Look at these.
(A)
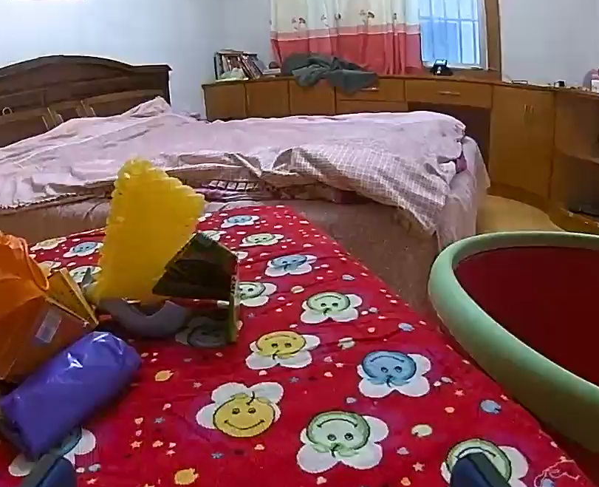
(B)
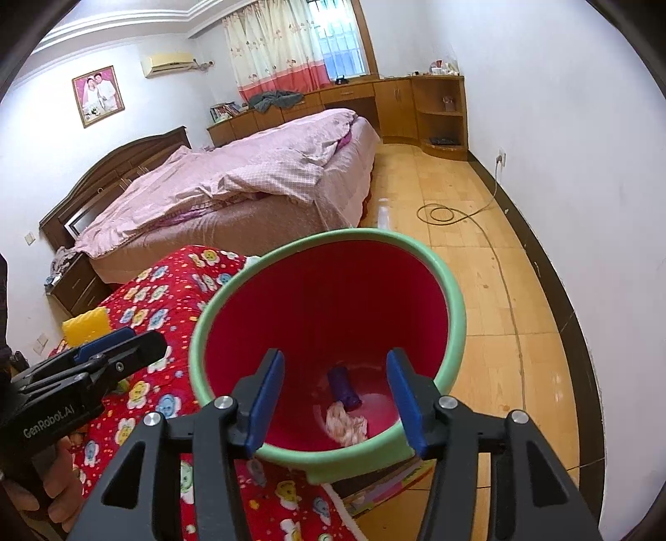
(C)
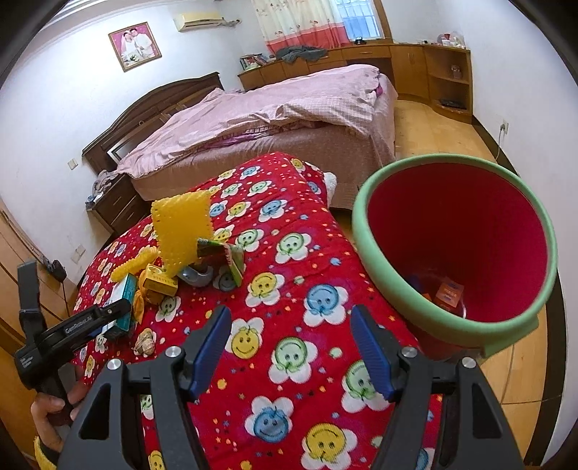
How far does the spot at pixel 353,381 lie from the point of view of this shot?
~0.128 m
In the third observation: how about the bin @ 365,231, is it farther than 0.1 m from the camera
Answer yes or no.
yes
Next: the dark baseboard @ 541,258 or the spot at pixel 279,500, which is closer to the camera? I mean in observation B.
the spot at pixel 279,500
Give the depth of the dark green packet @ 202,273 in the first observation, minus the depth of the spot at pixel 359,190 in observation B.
-0.935 m
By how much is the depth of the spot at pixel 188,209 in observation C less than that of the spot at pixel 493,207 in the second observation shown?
1.067 m
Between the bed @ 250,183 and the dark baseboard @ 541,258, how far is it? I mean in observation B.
~1.157 m
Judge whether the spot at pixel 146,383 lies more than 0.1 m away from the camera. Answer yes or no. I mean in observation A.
yes
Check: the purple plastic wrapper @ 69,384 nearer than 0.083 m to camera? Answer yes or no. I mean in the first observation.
no
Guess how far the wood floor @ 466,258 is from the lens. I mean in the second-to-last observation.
~1.030 m
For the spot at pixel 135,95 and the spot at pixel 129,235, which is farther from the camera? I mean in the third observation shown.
the spot at pixel 135,95
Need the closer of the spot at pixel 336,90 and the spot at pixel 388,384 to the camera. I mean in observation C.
the spot at pixel 388,384
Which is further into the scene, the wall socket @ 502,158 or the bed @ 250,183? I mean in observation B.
the wall socket
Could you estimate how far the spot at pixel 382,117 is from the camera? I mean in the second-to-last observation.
~2.347 m
